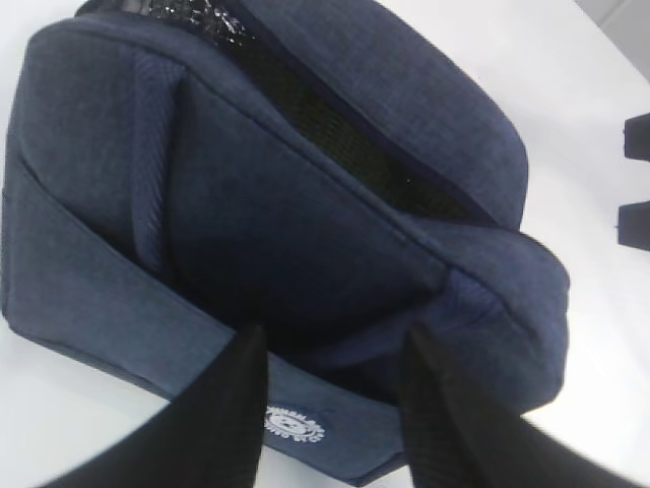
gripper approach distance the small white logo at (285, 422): 6.9cm
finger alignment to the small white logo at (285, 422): Left by 1.9cm and down by 8.2cm
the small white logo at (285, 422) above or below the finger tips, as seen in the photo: Below
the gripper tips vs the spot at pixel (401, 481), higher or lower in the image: Higher
